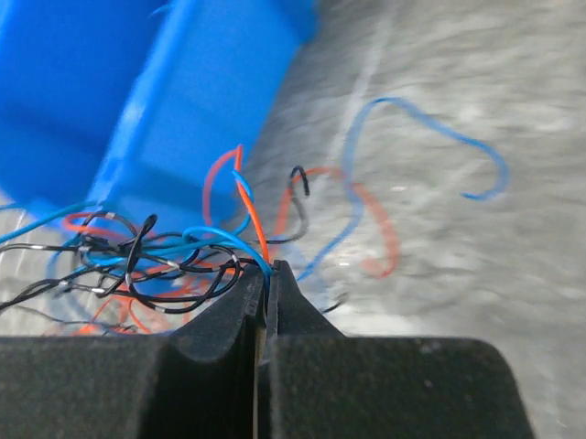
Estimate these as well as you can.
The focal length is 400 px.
**Give me the depth of the spot at pixel <435, 79>.**
24 cm.

**Report the depth difference of the spot at pixel <460, 101> with respect to the spot at pixel <236, 305>.**
14 cm.

**Need to know the nearer one: the spot at pixel <32, 254> or the spot at pixel <298, 30>.**
The spot at pixel <298, 30>.

**closer to camera: the spot at pixel <170, 134> or the spot at pixel <351, 164>?**
The spot at pixel <170, 134>.

**Measure how far the spot at pixel <32, 254> and the spot at pixel <435, 79> are from each other.**
37 cm.

